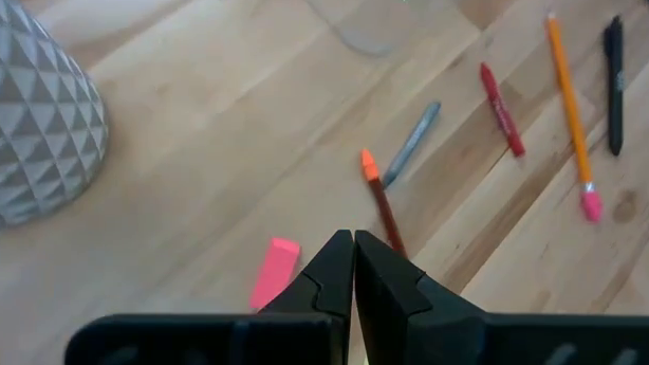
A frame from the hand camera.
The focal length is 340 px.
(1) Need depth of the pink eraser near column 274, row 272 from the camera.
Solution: 0.237 meters
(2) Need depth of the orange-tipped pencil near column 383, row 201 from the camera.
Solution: 0.259 meters
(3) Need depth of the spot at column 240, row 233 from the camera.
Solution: 0.241 meters
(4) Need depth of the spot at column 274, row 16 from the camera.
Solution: 0.282 meters
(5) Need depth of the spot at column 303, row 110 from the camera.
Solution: 0.269 meters
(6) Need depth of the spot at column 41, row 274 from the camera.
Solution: 0.218 meters
